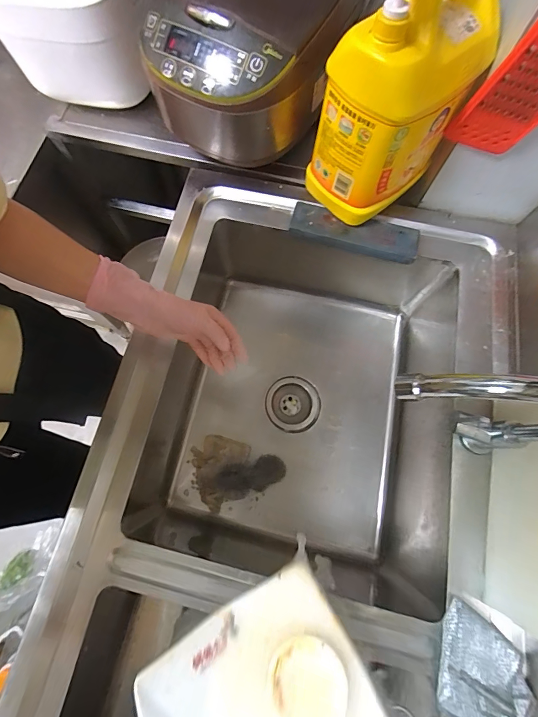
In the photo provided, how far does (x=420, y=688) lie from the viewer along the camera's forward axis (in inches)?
20.84

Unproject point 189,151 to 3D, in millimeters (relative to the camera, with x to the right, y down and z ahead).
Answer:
(-141, -368, 598)

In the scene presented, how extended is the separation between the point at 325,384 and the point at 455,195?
442 millimetres

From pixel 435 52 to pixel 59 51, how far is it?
0.527 m

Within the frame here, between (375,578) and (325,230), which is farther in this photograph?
(375,578)

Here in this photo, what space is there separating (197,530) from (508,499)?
0.493 metres

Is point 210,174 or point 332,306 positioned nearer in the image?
point 210,174

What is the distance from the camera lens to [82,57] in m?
0.485

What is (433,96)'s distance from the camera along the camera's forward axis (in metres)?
0.396

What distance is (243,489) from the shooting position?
0.692 metres

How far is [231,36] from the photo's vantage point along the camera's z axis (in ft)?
1.288

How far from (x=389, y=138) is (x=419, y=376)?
29.4cm

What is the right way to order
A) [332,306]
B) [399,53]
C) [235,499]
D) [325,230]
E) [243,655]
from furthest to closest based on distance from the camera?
1. [332,306]
2. [235,499]
3. [325,230]
4. [243,655]
5. [399,53]

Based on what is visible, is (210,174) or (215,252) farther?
(215,252)

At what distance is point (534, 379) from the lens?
252 millimetres

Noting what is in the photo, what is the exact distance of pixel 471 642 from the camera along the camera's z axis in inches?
18.53

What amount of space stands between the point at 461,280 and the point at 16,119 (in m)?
1.034

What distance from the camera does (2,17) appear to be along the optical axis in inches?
17.92

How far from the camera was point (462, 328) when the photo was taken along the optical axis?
61.1 cm

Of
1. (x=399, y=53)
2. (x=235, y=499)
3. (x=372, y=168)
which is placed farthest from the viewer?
(x=235, y=499)

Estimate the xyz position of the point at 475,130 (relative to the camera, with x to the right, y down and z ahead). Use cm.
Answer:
(27.3, -30.7, 46.4)

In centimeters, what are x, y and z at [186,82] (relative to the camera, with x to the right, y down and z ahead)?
(-10.6, -35.7, 42.4)

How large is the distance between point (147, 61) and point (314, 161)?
0.264m
